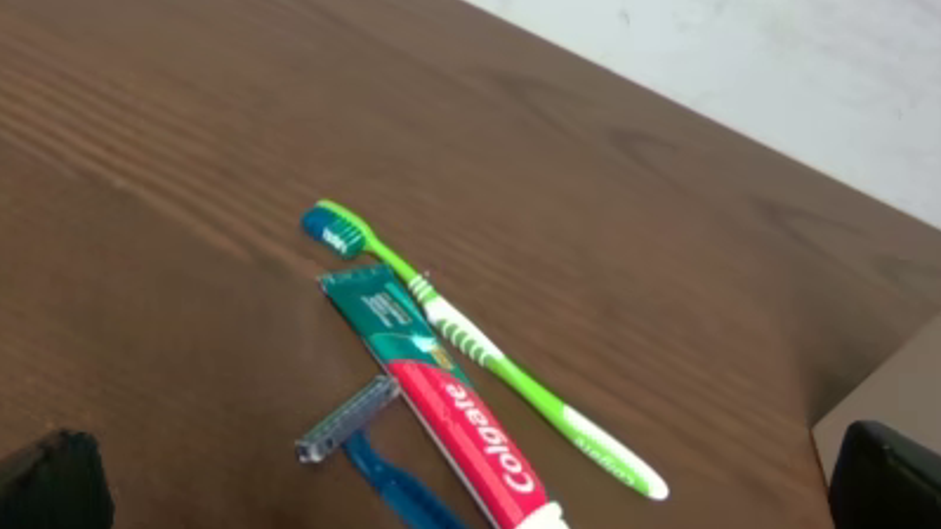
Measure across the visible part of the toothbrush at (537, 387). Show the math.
Actual size ≈ 18.5 cm
Edge pixels: (311, 207), (668, 491)
Size in pixels = √((668 - 311)² + (491 - 207)²) = 456 px
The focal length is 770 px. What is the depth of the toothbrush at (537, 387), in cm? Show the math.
Depth = focal length × actual size / size in pixels = 770 × 18.5 / 456 = 31.2 cm
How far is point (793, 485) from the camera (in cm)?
33.0
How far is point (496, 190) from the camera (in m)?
0.418
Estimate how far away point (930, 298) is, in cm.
51.3
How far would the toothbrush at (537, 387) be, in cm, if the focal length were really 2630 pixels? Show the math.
Depth = focal length × actual size / size in pixels = 2630 × 18.5 / 456 = 106.7 cm
